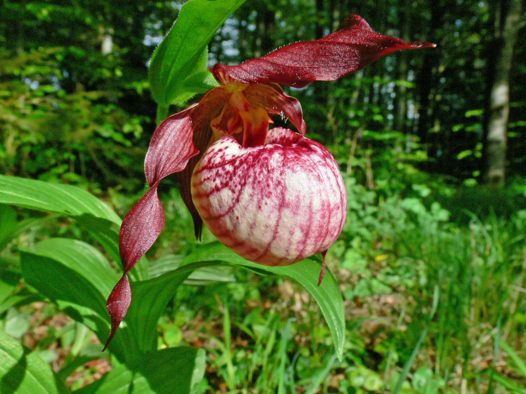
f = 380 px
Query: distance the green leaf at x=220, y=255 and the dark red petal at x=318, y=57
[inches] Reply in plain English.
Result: The distance is about 3.0 in.
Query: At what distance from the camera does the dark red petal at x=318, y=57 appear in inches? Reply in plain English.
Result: Depth: 4.4 in.
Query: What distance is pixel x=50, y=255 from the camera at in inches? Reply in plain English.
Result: Pixel x=50, y=255 sits about 6.0 in away.
